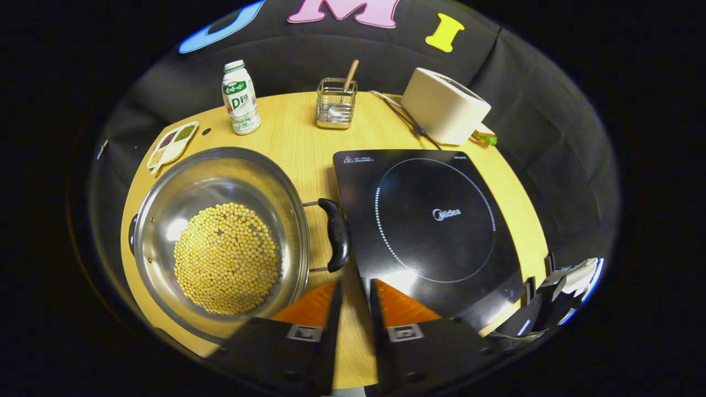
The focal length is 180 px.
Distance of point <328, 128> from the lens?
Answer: 0.353 m
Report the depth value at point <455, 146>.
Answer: 0.365 m
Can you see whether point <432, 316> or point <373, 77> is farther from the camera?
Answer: point <373, 77>
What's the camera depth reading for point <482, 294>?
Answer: 0.147 m
